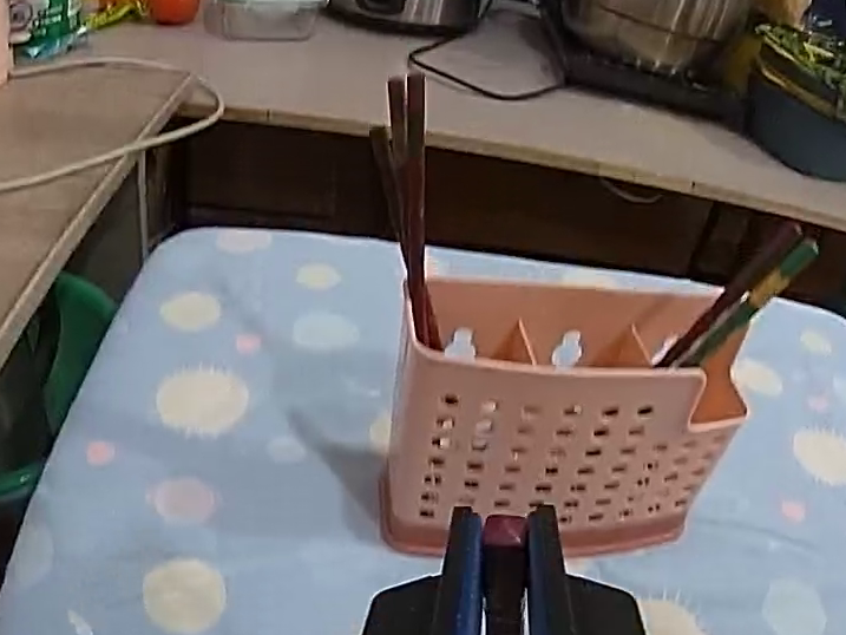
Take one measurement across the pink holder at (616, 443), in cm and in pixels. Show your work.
Actual size ≈ 13.7 cm
Edge pixels: (560, 531), (573, 287)
Size in the image = √((573 - 560)² + (531 - 287)²) = 244 px
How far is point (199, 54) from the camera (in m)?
0.791
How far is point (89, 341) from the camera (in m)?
0.710
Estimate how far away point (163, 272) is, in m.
0.533
